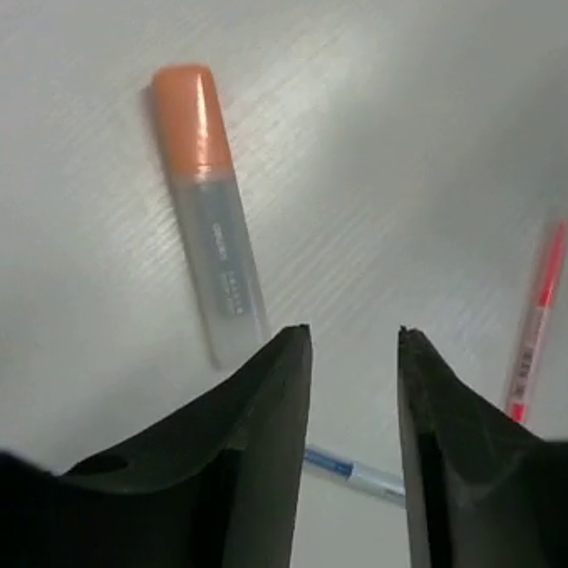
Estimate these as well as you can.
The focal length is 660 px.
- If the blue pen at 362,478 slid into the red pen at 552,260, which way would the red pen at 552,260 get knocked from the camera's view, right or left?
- right
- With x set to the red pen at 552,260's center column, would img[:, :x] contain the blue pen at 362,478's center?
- yes
